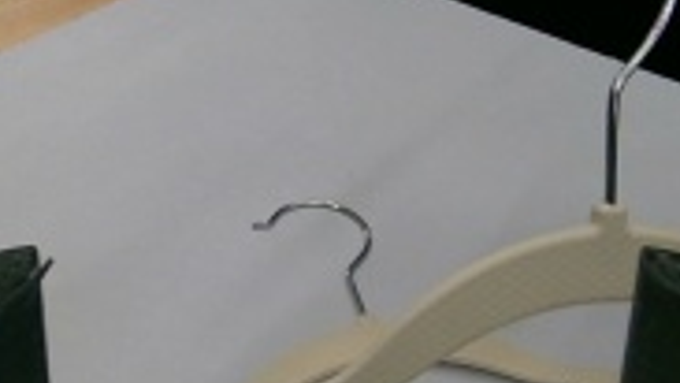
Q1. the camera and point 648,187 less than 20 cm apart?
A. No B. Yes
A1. A

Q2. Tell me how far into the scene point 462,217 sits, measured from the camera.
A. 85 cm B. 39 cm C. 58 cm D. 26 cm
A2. B

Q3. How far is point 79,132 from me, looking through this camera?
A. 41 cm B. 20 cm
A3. A

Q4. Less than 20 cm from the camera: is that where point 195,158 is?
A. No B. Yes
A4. A

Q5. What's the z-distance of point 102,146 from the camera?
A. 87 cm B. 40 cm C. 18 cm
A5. B

